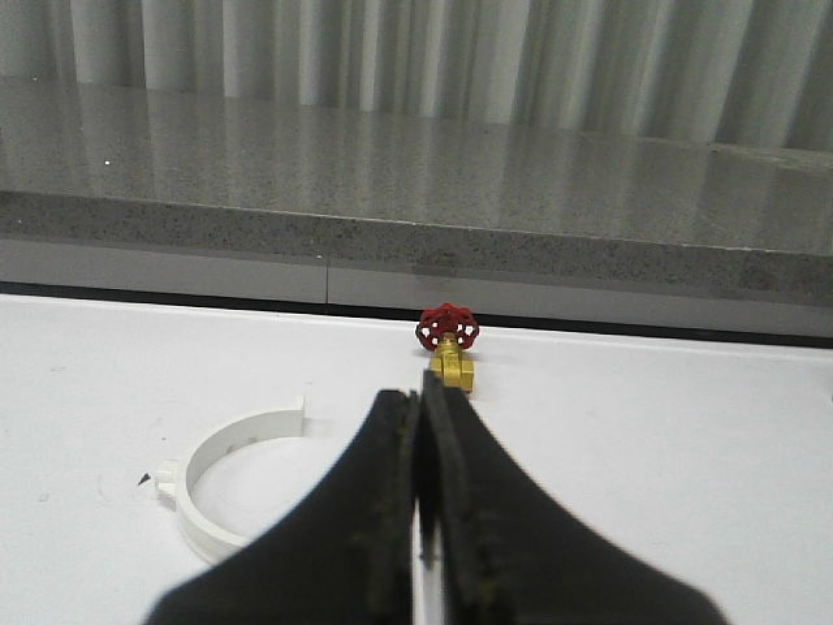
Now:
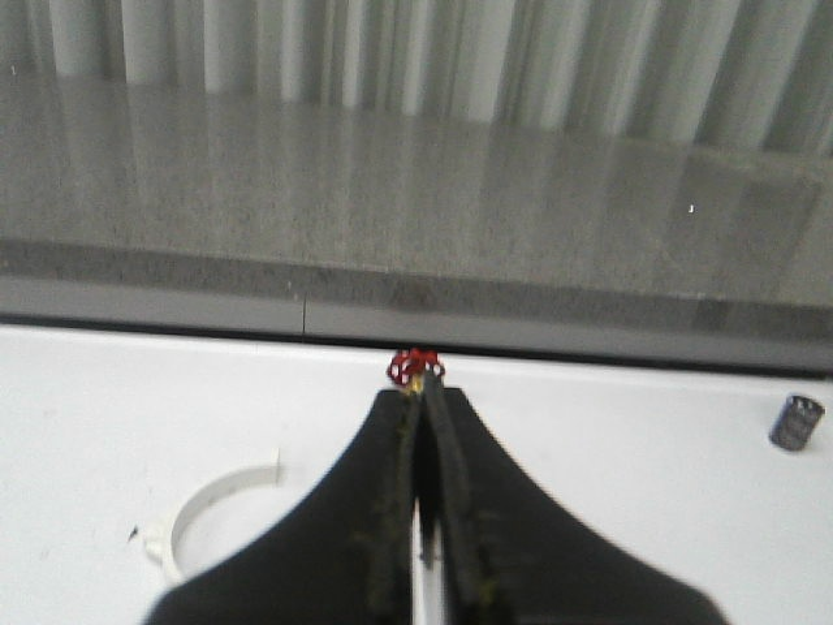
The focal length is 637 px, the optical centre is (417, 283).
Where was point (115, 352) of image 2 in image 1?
[129, 315]
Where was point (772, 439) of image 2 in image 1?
out of view
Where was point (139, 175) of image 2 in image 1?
[158, 151]
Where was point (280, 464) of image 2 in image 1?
[305, 417]
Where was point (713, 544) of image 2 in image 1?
[786, 495]
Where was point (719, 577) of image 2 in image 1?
[796, 525]
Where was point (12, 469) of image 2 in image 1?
[16, 415]
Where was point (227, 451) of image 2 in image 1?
[247, 402]
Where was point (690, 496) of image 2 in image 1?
[753, 450]
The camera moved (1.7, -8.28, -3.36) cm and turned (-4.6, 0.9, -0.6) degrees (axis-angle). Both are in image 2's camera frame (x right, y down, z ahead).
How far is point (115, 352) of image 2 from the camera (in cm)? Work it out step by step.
Match in image 1: (129, 315)
Lens distortion: small
Corrected for the turn = (129, 315) rotated by (4.6, -0.9, 0.6) degrees = (117, 261)
Shift in y = 261 - 352 = -91 px
Pixels from centre = 261 - 283 = -22 px
Depth = (focal length * move down - pixels from centre * move ahead) / shift = (637 * (-8.28) - (-22) * (-3.36)) / (-91) = (-5274.36 - 73.92) / (-91) = -5348.28 / (-91) = 58.8 cm
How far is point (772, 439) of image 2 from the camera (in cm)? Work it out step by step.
Match in image 1: out of view, so can't triangulate
Estimated depth: about 56.9 cm
